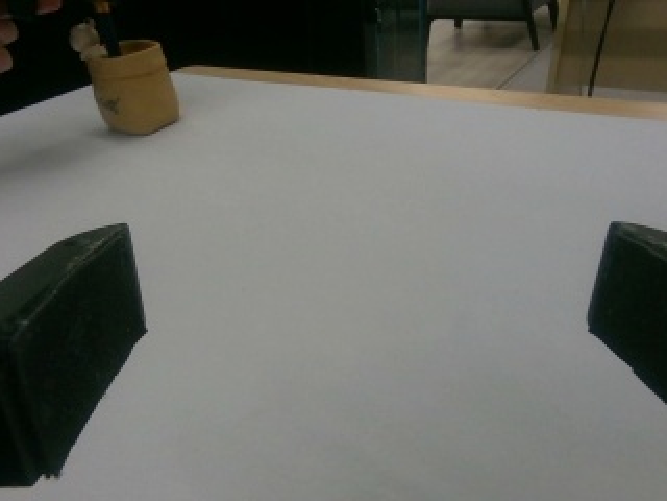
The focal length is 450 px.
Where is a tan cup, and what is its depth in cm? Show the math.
Position in the image: (136, 94)
Edges: (96, 99), (169, 76)
Apparent size = √((169 - 96)² + (99 - 76)²) = 77 px
Real size ≈ 7.6 cm
Distance from the camera = focal length × real size / apparent size = 450 × 7.6 / 77 = 44.4 cm
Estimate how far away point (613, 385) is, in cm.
17.5
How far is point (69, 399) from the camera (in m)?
0.066
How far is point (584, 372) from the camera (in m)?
0.181
